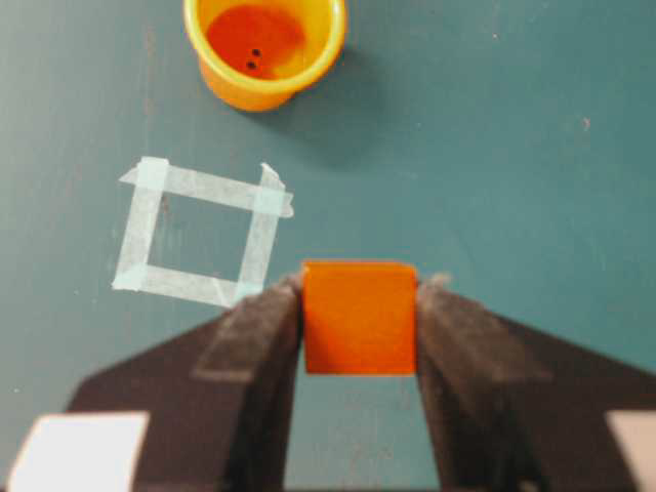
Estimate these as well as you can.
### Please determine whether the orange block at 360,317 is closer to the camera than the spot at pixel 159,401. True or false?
False.

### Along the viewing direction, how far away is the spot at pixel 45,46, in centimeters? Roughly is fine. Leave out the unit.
28

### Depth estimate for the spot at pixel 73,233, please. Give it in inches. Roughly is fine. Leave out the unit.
11

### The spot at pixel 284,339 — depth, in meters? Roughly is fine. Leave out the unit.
0.11

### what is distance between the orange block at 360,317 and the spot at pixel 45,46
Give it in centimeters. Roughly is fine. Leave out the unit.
21

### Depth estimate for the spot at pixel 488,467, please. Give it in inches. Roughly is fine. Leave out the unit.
4

